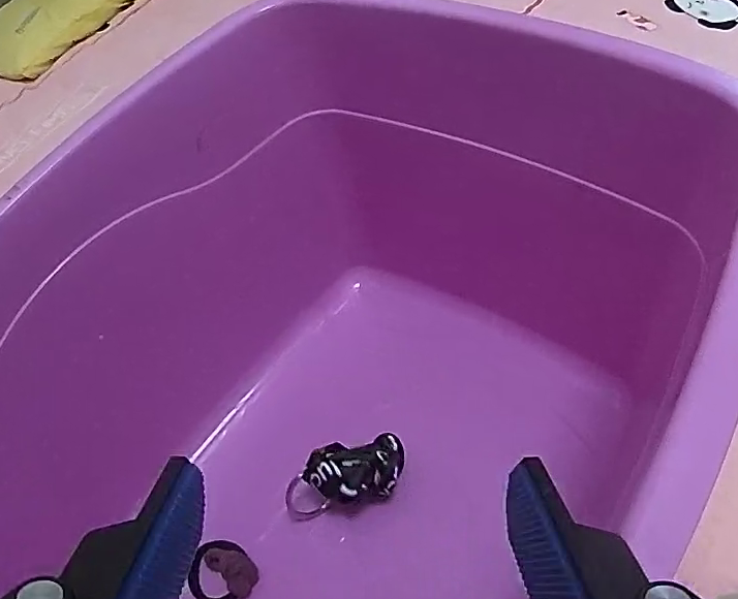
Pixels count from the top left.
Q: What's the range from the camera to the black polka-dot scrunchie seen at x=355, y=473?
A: 30.6 cm.
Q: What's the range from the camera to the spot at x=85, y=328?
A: 27.0 cm.
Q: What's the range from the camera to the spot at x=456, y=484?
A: 31.4 cm.
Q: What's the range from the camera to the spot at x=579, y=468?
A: 30.6 cm.
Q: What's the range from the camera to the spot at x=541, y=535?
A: 9.9 cm.
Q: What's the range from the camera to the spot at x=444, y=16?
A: 24.8 cm.
